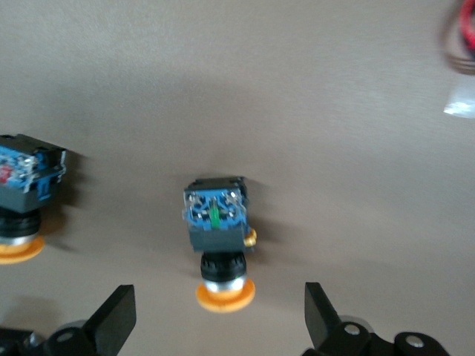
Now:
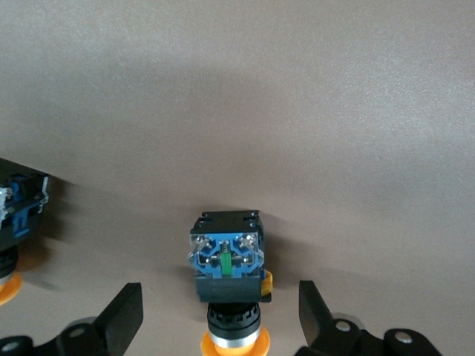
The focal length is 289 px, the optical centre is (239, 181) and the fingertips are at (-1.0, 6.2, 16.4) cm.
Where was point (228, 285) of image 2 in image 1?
[216, 236]
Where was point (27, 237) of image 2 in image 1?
[49, 202]
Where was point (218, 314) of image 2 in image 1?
[209, 262]
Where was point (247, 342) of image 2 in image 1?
[234, 287]
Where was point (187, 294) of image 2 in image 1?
[184, 253]
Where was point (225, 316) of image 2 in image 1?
[214, 264]
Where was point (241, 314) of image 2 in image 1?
[228, 262]
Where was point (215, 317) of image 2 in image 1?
[207, 265]
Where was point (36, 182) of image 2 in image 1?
[56, 155]
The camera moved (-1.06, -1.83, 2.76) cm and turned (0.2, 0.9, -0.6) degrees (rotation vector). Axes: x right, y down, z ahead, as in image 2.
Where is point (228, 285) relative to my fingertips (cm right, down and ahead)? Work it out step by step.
Same point in image 1: (216, 236)
Lens distortion: small
Without the rotation = (216, 236) rotated by (-0.2, -0.9, 0.6) degrees = (211, 237)
Parallax in y = 237 - 285 = -48 px
Pixels from centre = 237 - 181 = 56 px
Depth = (focal length * move down - pixels from centre * move ahead) / parallax = (289 * (-1.83) - 56 * 2.76) / (-48) = (-528.87 - 154.56) / (-48) = -683.43 / (-48) = 14.2 cm
Right of the camera = (x - centre x) * depth / focal length = (228 - 239) * 14.2 / 289 = -0.5 cm
Down from the camera = (y - centre y) * depth / focal length = (285 - 181) * 14.2 / 289 = 5.1 cm
From the fingertips = (right, down, depth) - fingertips = (-0.5, 5.1, 14.2) - (-1.0, 6.2, 16.4) = (0.5, -1.1, -2.2) cm
Would closing now pinch that exact spot? maybe
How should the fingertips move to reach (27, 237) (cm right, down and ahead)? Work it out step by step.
Same point in image 1: (49, 202)
Lens distortion: small
Without the rotation = (49, 202) rotated by (-0.2, -0.9, 0.6) degrees = (42, 201)
Parallax in y = 201 - 237 = -36 px
Pixels from centre = 201 - 181 = 20 px
Depth = (focal length * move down - pixels from centre * move ahead) / parallax = (289 * (-1.83) - 20 * 2.76) / (-36) = (-528.87 - 55.2) / (-36) = -584.07 / (-36) = 16.2 cm
Right of the camera ≈ -12.1 cm
Down from the camera ≈ 3.2 cm
From the fingertips = (right, down, depth) - fingertips = (-12.1, 3.2, 16.2) - (-1.0, 6.2, 16.4) = (-11.1, -3.0, -0.2) cm
Would closing now pinch that exact spot? no
